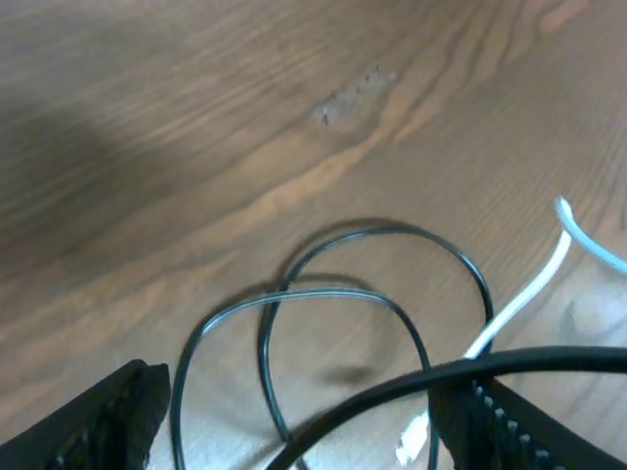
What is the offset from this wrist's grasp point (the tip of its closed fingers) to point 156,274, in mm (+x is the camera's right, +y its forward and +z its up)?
(-81, 129, 13)

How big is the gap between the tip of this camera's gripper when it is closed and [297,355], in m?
0.151

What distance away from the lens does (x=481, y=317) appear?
29.7cm

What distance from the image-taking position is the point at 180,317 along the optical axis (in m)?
0.224

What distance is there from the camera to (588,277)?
347 mm

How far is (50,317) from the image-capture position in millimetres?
201

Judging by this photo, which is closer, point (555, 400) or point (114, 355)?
point (114, 355)

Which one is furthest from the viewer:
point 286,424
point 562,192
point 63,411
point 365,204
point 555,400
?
point 562,192

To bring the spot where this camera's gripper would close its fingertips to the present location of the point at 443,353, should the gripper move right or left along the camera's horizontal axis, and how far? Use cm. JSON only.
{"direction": "right", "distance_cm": 8.8}

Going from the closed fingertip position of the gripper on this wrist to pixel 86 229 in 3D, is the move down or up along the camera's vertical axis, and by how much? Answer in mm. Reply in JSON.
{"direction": "up", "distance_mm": 37}

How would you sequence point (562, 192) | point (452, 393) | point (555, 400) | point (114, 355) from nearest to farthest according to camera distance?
point (452, 393) < point (114, 355) < point (555, 400) < point (562, 192)

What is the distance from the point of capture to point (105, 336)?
0.208 metres

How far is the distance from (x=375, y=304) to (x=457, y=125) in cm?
16.2

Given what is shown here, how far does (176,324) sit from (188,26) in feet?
0.611

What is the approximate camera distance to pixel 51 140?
22.1 centimetres

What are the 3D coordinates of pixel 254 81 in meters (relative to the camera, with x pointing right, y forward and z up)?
(-0.039, 0.276, 0.100)

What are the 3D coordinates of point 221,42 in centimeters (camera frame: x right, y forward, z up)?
(-6.0, 27.4, 12.6)

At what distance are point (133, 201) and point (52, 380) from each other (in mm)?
97

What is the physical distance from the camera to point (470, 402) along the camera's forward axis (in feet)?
0.276

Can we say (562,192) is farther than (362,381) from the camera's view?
Yes

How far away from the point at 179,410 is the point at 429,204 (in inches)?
8.18

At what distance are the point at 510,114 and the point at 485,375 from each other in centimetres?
33.2

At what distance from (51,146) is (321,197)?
15.6cm

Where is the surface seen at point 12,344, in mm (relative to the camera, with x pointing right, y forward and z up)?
(-141, 193, -51)

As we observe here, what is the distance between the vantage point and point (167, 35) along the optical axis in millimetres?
261

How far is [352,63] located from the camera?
31.0cm

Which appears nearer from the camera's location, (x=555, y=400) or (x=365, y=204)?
(x=365, y=204)
